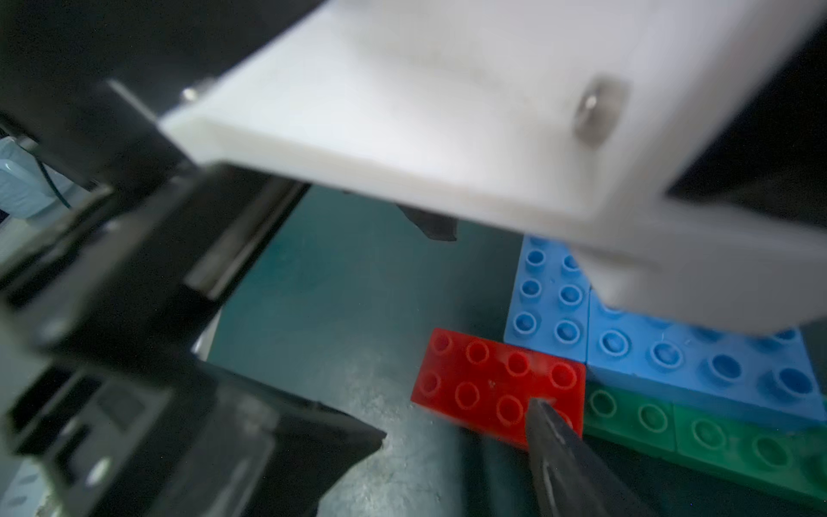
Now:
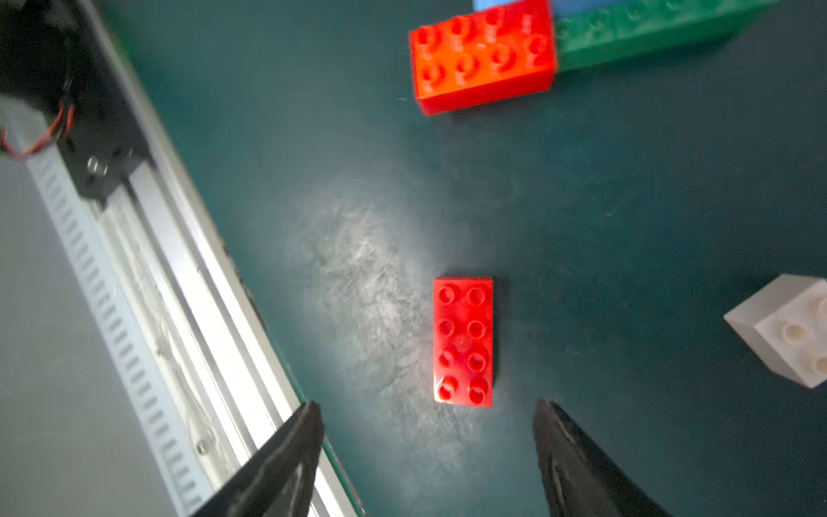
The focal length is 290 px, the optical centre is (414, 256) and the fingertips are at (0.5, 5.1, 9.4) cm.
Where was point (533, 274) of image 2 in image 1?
out of view
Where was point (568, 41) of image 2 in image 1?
[608, 422]
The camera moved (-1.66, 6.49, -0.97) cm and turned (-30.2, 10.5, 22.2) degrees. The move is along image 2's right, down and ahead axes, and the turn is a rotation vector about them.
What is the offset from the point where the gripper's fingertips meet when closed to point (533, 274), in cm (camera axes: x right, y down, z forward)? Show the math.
Same point in image 1: out of view, so can't triangulate
Estimated depth ≈ 16.9 cm
Right of the camera = (x − centre x) × depth / focal length = (533 − 414) × 16.9 / 290 = 6.9 cm
Down from the camera = (y − centre y) × depth / focal length = (274 − 256) × 16.9 / 290 = 1.0 cm
From the fingertips = (right, down, depth) − fingertips = (6.9, 1.0, 16.9) − (0.5, 5.1, 9.4) = (6.4, -4.1, 7.5) cm
Is that point where the fingertips would close? no
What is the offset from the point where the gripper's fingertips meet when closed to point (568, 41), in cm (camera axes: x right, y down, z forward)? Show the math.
Same point in image 1: (608, 422)
Lens distortion: small, but non-square pixels can throw off triangulation
Estimated depth ≈ 14.3 cm
Right of the camera ≈ 7.6 cm
Down from the camera ≈ -9.9 cm
From the fingertips = (right, down, depth) − fingertips = (7.6, -9.9, 14.3) − (0.5, 5.1, 9.4) = (7.1, -15.0, 4.9) cm
Is that point where the fingertips would close? no
